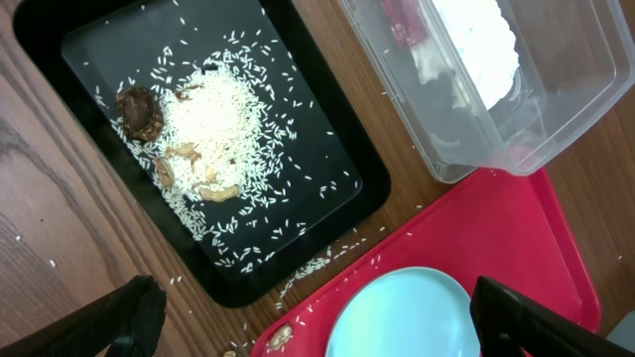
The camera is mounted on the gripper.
Are my finger tips less than 0.4m off from the black tray at <66, 38>?
yes
if the hand moves 0.1m straight ahead, does it still fall short of the red tray at <492, 232>
yes
Is the red tray at <492, 232> sitting left or right of the fingertips?
right
